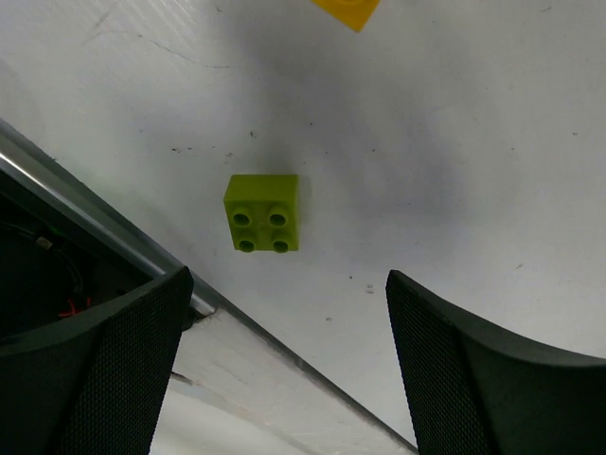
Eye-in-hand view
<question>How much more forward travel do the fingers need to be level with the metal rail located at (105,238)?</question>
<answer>About 4.2 centimetres along the axis.</answer>
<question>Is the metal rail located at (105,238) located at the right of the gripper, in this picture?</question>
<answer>No</answer>
